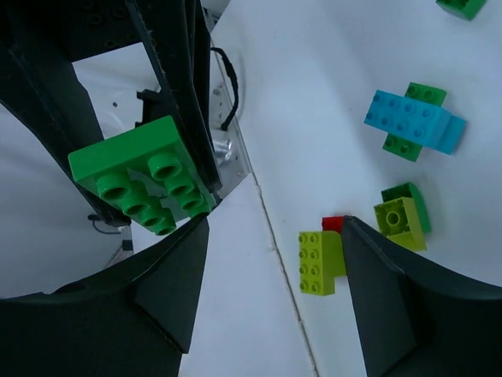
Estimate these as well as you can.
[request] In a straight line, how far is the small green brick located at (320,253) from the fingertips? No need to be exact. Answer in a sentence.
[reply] The Euclidean distance from the gripper fingertips to the small green brick located at (320,253) is 201 millimeters.
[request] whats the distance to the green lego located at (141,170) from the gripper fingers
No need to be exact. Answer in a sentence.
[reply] The green lego located at (141,170) lies roughly 65 millimeters from the fingertips.
